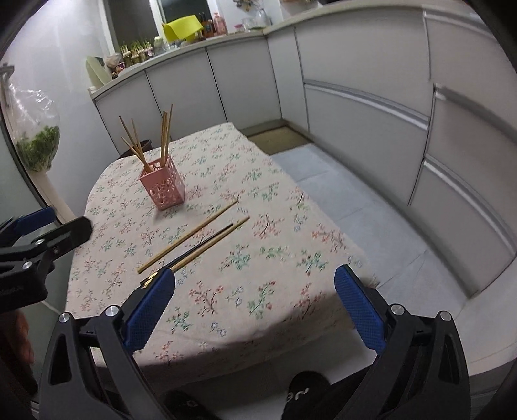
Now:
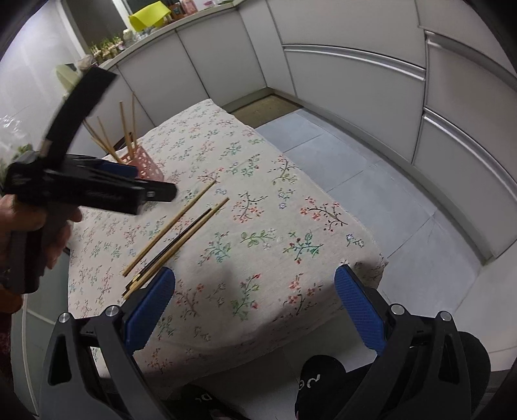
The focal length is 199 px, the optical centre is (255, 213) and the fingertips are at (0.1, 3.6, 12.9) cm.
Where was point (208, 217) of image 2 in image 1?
[230, 231]
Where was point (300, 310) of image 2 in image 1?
[306, 314]
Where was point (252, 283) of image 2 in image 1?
[268, 288]
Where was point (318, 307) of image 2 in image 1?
[319, 315]
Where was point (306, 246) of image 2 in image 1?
[315, 262]
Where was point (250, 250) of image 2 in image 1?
[268, 262]
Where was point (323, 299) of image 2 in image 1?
[325, 307]
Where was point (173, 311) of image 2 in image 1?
[190, 308]
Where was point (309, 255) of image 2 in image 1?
[317, 269]
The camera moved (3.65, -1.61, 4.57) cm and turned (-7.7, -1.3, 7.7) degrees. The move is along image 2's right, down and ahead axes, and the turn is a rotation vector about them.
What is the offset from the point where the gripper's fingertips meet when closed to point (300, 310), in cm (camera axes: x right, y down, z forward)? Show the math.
In image 1: (306, 314)
Lens distortion: too large to triangulate
Estimated depth ≈ 19.0 cm
Right of the camera ≈ 4.9 cm
Down from the camera ≈ 10.3 cm
Offset = (right, down, depth) − fingertips = (4.9, 10.3, 19.0) − (0.1, 3.6, 12.9) = (4.8, 6.7, 6.1) cm
If I closed now, would that point be between the fingertips? no
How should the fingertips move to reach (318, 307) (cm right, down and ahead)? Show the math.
In image 1: (319, 315)
Lens distortion: too large to triangulate
Estimated depth ≈ 20.0 cm
Right of the camera ≈ 7.1 cm
Down from the camera ≈ 10.6 cm
Offset = (right, down, depth) − fingertips = (7.1, 10.6, 20.0) − (0.1, 3.6, 12.9) = (7.0, 7.0, 7.1) cm
If I closed now, would that point be between the fingertips? no
